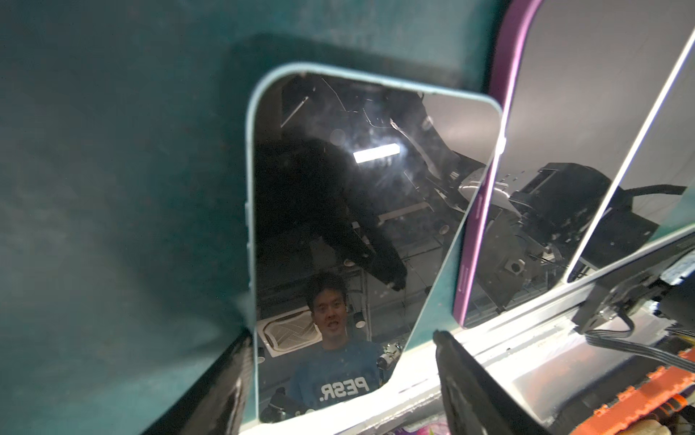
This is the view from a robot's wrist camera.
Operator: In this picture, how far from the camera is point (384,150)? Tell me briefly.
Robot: About 2.6 inches from the camera.
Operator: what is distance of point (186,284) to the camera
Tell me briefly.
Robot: The depth is 3.0 inches.
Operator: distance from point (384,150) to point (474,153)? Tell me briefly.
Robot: I'd say 1.2 inches.
